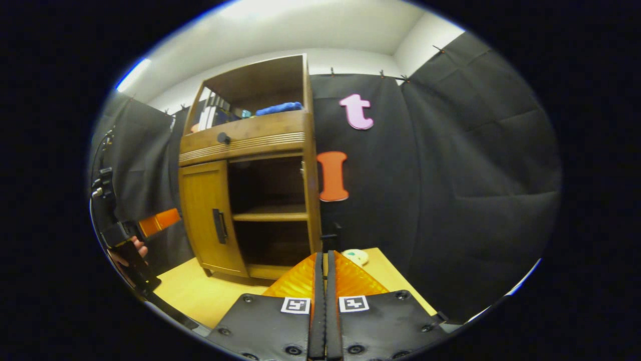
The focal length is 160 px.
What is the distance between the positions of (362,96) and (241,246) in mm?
1139

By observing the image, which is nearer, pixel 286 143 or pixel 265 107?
pixel 286 143

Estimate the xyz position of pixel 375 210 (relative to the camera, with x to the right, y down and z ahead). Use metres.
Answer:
(0.311, 0.171, 0.872)

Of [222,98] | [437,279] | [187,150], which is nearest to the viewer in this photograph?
[187,150]

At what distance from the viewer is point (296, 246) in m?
0.786

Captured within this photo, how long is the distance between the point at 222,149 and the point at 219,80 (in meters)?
0.562

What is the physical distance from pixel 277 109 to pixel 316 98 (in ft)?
1.694

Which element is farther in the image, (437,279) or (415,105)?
(415,105)

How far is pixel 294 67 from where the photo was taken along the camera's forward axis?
581 mm

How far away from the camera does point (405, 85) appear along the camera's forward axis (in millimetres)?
874

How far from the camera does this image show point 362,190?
875 millimetres

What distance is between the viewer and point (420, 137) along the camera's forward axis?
0.824 meters

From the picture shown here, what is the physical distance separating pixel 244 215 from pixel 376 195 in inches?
27.18

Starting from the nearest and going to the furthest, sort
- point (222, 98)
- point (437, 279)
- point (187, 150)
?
point (187, 150)
point (437, 279)
point (222, 98)

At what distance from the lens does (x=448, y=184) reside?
0.660m

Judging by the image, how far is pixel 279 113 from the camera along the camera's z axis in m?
0.455

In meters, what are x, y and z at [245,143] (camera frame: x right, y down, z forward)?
(-0.244, -0.149, 0.451)

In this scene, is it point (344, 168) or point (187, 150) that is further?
point (344, 168)

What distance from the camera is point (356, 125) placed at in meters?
0.872

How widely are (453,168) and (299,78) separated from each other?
99.4cm

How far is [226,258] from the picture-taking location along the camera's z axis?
1.541 feet

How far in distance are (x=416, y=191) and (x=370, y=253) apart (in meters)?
0.497

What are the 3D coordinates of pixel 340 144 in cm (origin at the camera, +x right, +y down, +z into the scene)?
(10.7, -26.0, 87.5)
